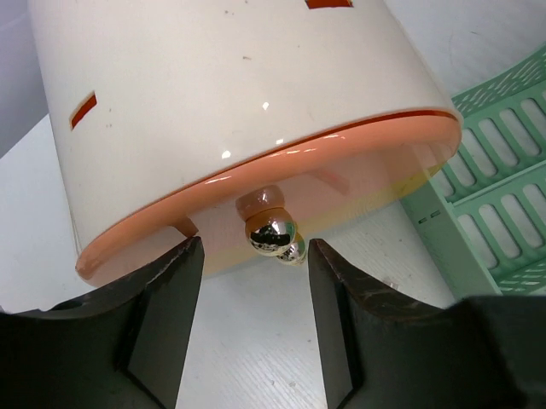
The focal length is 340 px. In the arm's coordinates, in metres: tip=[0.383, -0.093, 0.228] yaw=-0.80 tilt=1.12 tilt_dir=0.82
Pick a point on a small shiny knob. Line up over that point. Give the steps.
Small shiny knob: pixel (270, 229)
Where the gripper would land: (254, 245)
Error right in the image ≈ 0.008 m
Error up in the image ≈ 0.006 m
Image right, in the arm's axes = (cos(yaw), sin(yaw)) = (cos(-0.80), sin(-0.80)) = (0.697, -0.717)
Image up, in the arm's axes = (-sin(yaw), cos(yaw)) = (0.717, 0.697)
Move = error right · image right + error up · image up = 0.008 · (0.697, -0.717) + 0.006 · (0.717, 0.697) = (0.010, -0.002) m
Target = tip + move = (0.383, -0.093) + (0.010, -0.002) = (0.393, -0.095) m
Length of the move = √(0.010² + (-0.002)²) = 0.010 m
Lined up before moving (within 0.02 m)? 0.010 < 0.02, so yes
